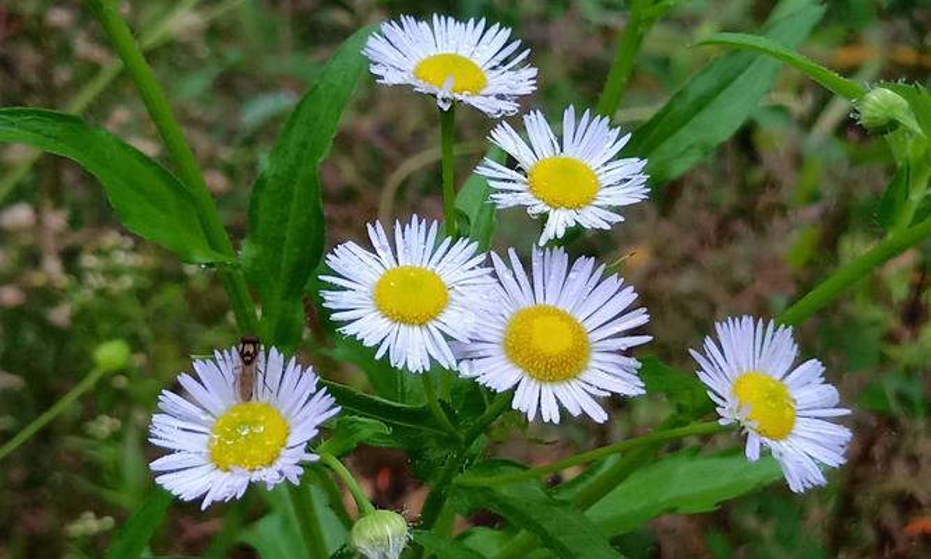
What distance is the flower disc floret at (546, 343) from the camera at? 0.17 metres
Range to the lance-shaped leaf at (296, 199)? 0.19 metres
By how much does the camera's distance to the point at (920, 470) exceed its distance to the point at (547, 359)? 0.06 metres
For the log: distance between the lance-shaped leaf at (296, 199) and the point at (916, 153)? 0.06 metres
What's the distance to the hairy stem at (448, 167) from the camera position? 0.18 metres
